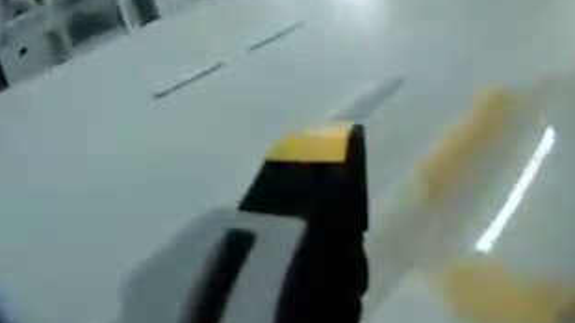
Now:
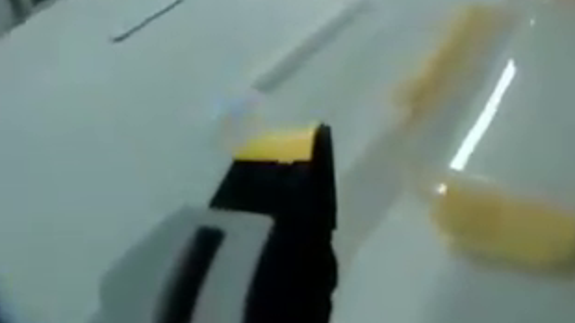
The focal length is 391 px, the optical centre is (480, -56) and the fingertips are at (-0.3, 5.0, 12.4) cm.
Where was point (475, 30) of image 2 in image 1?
[504, 115]
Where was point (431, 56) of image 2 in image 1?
[458, 136]
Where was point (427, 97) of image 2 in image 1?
[446, 177]
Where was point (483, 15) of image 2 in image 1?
[513, 99]
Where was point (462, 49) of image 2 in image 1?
[489, 133]
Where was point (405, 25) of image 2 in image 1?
[437, 104]
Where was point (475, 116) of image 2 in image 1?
[496, 198]
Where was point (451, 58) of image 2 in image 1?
[477, 141]
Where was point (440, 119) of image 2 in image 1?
[460, 202]
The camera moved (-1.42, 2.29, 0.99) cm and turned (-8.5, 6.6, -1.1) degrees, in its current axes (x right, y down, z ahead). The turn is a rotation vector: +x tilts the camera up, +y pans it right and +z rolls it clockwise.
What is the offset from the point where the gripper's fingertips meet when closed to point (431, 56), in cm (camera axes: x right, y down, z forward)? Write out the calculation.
In image 1: (458, 136)
Lens distortion: significant, but it mostly cancels in the depth
With the camera's turn undone = (458, 136) rotated by (8.5, -6.6, 1.1) degrees = (412, 70)
Parallax in x = 412 - 431 = -19 px
Pixels from centre = 412 - 480 = -68 px
Depth = (focal length × move right - pixels from centre × move ahead) / parallax = (391 × (-1.42) - (-68) × 0.99) / (-19) = (-555.22 - (-67.32)) / (-19) = -487.9 / (-19) = 25.7 cm
Right of the camera ≈ -3.4 cm
Down from the camera ≈ 7.6 cm
From the fingertips = (right, down, depth) - fingertips = (-3.4, 7.6, 25.7) - (-0.3, 5.0, 12.4) = (-3.1, 2.6, 13.3) cm
Would closing now pinch that exact spot? no
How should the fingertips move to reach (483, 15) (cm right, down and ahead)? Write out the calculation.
In image 1: (513, 99)
Lens distortion: too large to triangulate
Depth by eye ≈ 29.9 cm
Right of the camera = (x - centre x) × depth / focal length = (483 - 480) × 29.9 / 391 = 0.2 cm
Down from the camera = (y - centre y) × depth / focal length = (15 - (-56)) × 29.9 / 391 = 5.4 cm
From the fingertips = (right, down, depth) - fingertips = (0.2, 5.4, 29.9) - (-0.3, 5.0, 12.4) = (0.5, 0.4, 17.5) cm
Would closing now pinch that exact spot? no
